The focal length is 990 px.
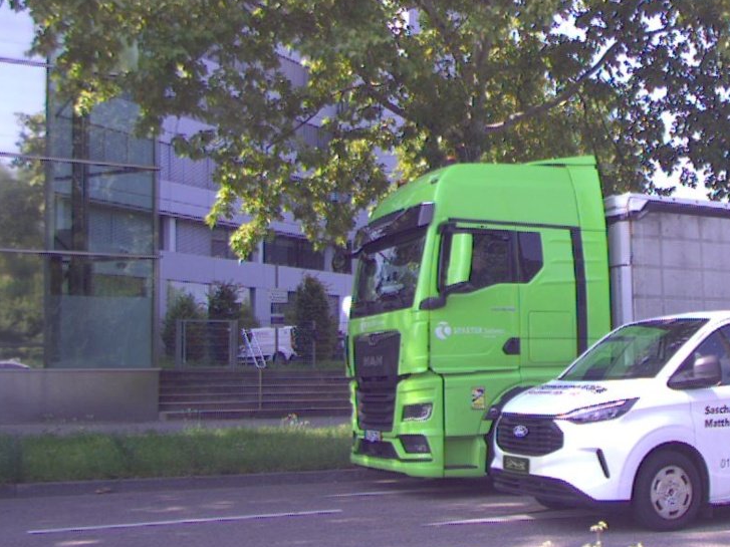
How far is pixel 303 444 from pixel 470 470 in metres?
3.77

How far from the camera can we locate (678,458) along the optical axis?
823 cm

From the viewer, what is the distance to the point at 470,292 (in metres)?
11.0

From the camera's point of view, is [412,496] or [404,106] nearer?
[412,496]

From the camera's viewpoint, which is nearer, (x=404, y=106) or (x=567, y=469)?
(x=567, y=469)

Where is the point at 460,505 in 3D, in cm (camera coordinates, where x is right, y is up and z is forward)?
(95, -220, 960)

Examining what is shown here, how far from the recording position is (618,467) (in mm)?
8136

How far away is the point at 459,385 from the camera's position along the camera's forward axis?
10.9 metres

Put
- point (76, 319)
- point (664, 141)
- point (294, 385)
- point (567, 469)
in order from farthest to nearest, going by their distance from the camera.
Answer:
point (294, 385) → point (76, 319) → point (664, 141) → point (567, 469)

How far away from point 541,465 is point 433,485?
109 inches

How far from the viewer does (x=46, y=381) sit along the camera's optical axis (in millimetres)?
22584

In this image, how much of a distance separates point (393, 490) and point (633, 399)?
3700mm

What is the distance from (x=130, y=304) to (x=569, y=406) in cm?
1648

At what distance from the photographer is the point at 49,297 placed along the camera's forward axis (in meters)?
22.7

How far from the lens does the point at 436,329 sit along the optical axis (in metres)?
10.9

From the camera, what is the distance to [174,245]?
49294mm

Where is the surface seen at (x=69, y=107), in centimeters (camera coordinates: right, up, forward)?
(-474, 259, 1724)

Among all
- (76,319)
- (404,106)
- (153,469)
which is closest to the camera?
(153,469)

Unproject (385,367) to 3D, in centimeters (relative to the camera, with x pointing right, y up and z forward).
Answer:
(26, -103, 1128)

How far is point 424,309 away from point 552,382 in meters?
2.01

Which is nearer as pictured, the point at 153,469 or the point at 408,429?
the point at 408,429

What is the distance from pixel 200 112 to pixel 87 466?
4753 mm

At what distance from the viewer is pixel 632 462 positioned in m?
8.08
